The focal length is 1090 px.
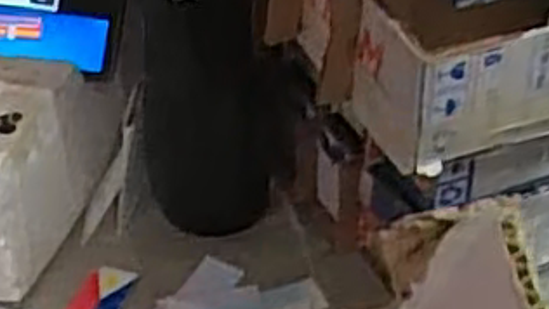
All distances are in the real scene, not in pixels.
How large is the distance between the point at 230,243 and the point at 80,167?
12.3 centimetres

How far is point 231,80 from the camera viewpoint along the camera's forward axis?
74.6 centimetres

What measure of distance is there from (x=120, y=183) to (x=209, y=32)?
0.423 ft

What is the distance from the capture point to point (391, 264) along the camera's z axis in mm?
250

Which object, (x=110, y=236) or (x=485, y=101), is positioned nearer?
(x=485, y=101)

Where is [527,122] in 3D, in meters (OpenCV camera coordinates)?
(0.130, -0.017, 0.575)

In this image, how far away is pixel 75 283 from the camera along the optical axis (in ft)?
2.47

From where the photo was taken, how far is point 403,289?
0.25 m

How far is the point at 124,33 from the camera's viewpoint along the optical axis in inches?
28.05

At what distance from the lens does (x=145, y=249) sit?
0.77 metres

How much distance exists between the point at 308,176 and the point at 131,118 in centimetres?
13.1

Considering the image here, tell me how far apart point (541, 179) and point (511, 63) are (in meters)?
0.15

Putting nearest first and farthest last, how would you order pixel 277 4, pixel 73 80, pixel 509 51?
pixel 509 51
pixel 277 4
pixel 73 80

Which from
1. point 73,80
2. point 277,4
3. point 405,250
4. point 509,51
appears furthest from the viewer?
point 73,80

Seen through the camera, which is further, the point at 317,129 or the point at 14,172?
the point at 317,129

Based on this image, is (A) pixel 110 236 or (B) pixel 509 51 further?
(A) pixel 110 236

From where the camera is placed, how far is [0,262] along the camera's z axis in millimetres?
684

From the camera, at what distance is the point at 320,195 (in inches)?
29.91

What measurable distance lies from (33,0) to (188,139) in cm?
15.0

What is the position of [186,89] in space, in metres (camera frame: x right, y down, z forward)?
(-0.060, -0.045, 0.742)

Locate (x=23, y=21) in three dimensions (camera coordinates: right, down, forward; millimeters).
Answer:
(-179, -95, 763)

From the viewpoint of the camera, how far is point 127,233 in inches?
30.24

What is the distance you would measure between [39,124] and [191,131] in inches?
4.39
